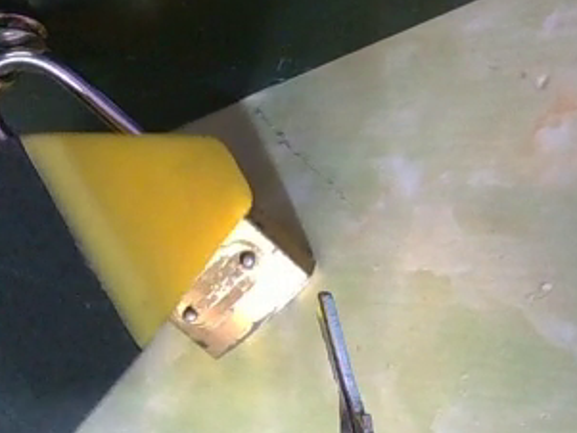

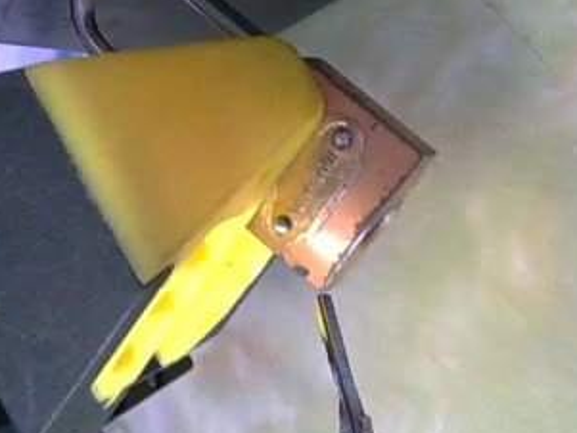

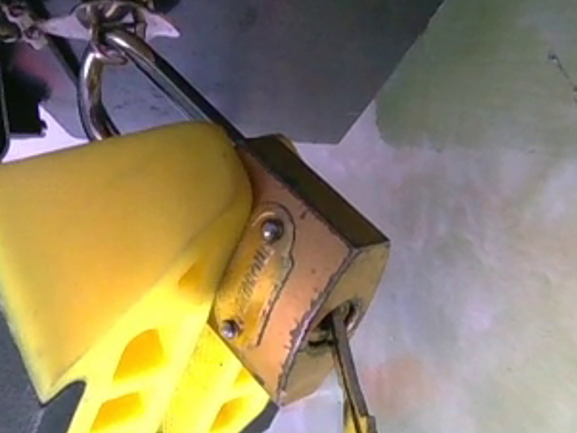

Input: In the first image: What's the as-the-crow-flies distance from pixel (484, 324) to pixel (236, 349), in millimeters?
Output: 64 mm
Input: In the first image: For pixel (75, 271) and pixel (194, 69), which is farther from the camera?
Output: pixel (194, 69)
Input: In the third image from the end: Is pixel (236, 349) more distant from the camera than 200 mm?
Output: no
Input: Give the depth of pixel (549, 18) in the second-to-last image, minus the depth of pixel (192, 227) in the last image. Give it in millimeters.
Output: 21 mm
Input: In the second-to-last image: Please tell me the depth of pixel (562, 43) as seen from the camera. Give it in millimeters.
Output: 118 mm
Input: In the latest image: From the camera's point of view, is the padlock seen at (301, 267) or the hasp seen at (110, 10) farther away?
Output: the hasp
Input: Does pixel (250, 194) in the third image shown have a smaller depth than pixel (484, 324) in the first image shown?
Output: yes
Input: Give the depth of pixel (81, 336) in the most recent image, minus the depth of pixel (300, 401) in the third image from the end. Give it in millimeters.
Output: -57 mm
